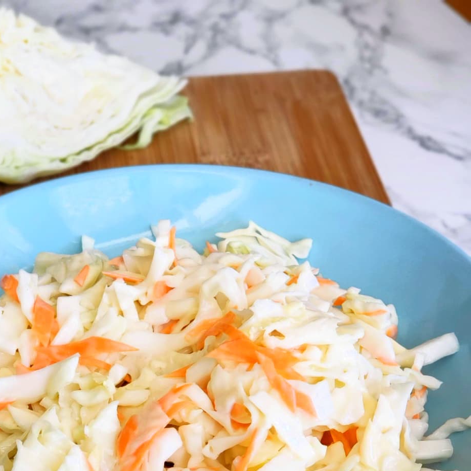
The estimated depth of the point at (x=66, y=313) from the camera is 16 inches.
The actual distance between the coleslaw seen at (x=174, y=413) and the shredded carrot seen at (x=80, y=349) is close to 2 inches.
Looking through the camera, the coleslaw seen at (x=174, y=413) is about 15 inches away.
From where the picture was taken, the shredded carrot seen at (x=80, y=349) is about 16 inches away.
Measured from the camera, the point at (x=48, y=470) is 15 inches away.
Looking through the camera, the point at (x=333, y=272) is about 19 inches away.
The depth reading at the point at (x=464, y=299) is 17 inches.
